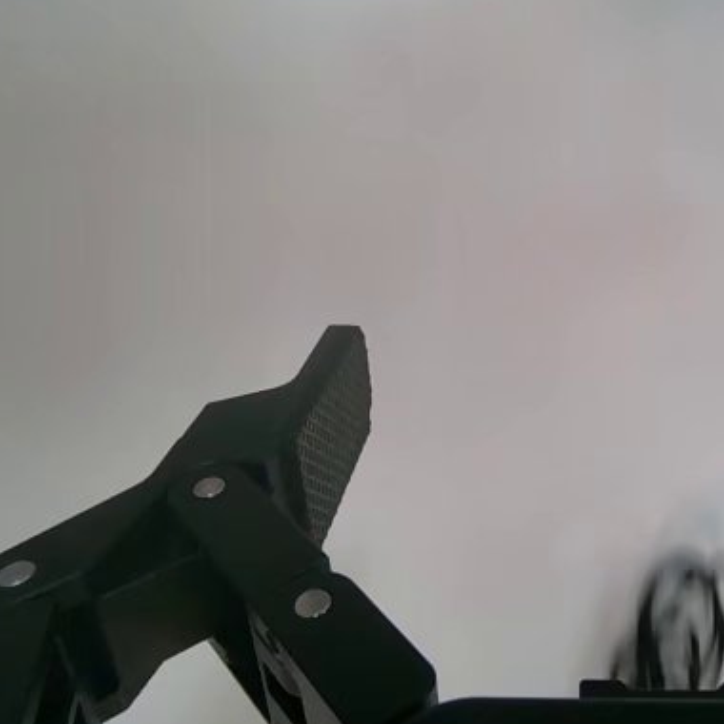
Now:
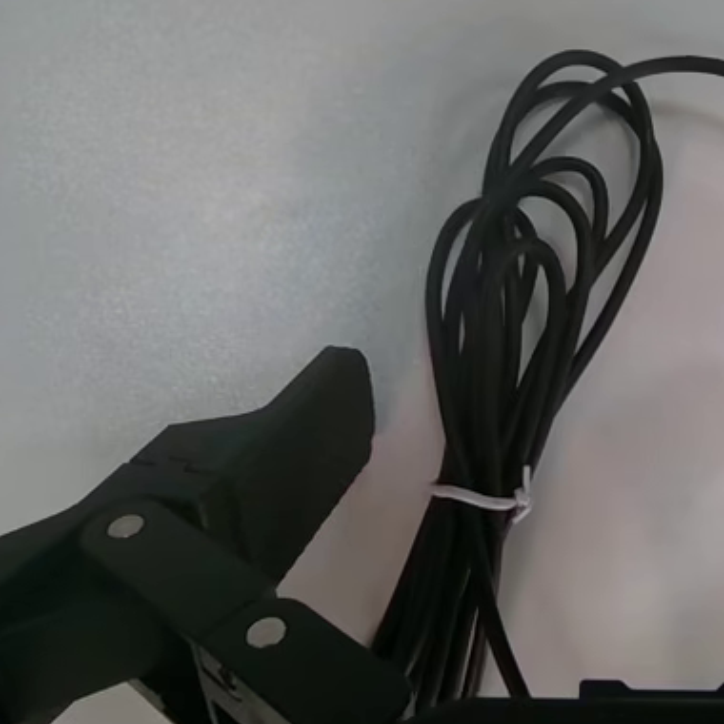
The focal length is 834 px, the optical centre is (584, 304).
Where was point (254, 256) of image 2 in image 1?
[485, 679]
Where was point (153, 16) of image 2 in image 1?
[428, 538]
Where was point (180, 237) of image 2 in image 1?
[444, 670]
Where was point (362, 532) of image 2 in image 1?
out of view
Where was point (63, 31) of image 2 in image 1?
[381, 551]
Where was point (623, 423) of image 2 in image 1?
out of view
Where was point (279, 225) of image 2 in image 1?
[498, 659]
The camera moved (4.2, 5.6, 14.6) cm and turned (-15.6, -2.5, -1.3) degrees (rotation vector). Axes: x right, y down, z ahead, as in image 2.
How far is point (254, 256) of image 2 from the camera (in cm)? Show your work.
Match in image 1: (485, 679)
Lens distortion: small
Without the rotation = (485, 679) rotated by (15.6, 2.5, 1.3) degrees = (523, 428)
Shift in x = 523 - 254 = 269 px
Pixels from centre = 523 - 584 = -61 px
Depth = (focal length * move right - pixels from centre * move ahead) / shift = (834 * 4.2 - (-61) * 14.6) / 269 = (3502.8 - (-890.6)) / 269 = 4393.4 / 269 = 16.3 cm
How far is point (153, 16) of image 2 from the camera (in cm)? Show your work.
Match in image 1: (428, 538)
Lens distortion: small
Without the rotation = (428, 538) rotated by (15.6, 2.5, 1.3) degrees = (468, 301)
Shift in x = 468 - 153 = 315 px
Pixels from centre = 468 - 584 = -116 px
Depth = (focal length * move right - pixels from centre * move ahead) / shift = (834 * 4.2 - (-116) * 14.6) / 315 = (3502.8 - (-1693.6)) / 315 = 5196.4 / 315 = 16.5 cm
